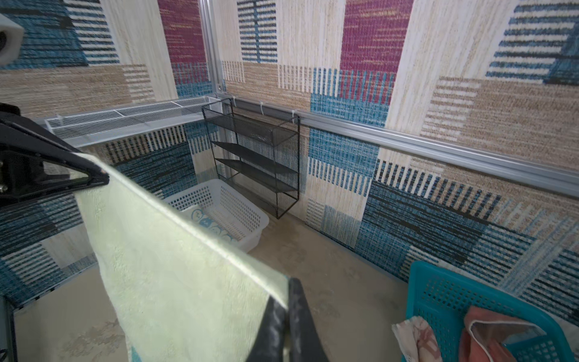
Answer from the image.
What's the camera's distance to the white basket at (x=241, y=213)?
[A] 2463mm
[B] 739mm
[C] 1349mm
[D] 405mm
[B]
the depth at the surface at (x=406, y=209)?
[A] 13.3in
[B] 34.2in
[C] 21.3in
[C]
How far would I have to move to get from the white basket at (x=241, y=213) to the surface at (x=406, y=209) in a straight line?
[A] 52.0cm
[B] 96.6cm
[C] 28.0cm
[A]
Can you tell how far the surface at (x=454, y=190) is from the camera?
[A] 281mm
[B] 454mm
[B]
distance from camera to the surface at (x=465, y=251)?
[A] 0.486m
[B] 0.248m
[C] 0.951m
[A]
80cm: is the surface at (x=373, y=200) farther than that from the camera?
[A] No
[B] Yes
[A]
